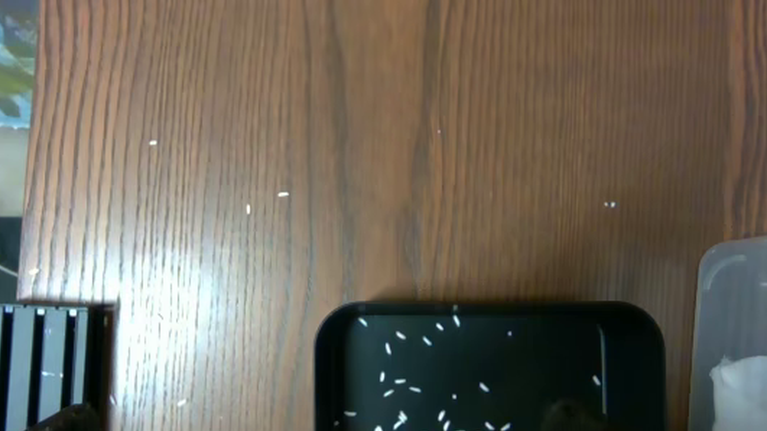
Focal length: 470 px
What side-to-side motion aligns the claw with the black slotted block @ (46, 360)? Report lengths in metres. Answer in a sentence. The side offset from the fingertips to the black slotted block @ (46, 360) works out to 0.168 m to the left.
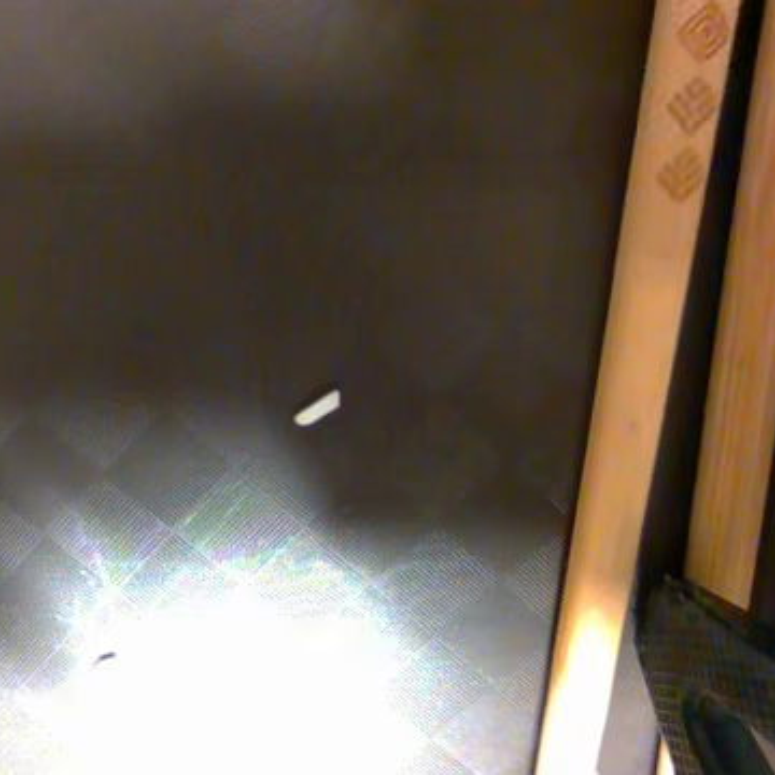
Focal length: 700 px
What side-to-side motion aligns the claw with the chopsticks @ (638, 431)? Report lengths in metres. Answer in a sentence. The side offset from the fingertips to the chopsticks @ (638, 431) works out to 0.045 m to the right.
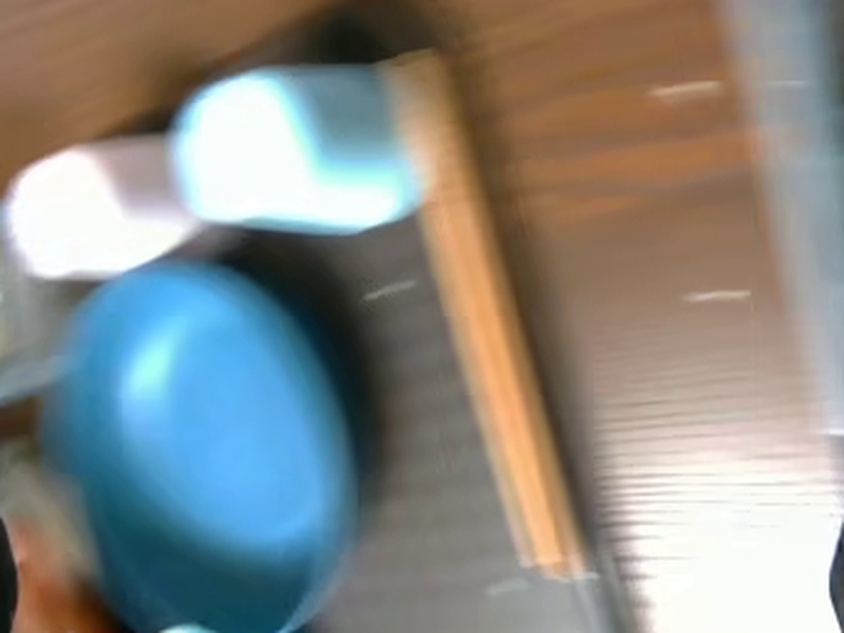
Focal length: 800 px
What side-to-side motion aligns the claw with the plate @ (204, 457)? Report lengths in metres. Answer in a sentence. The side offset from the fingertips to the plate @ (204, 457) works out to 0.134 m to the left.
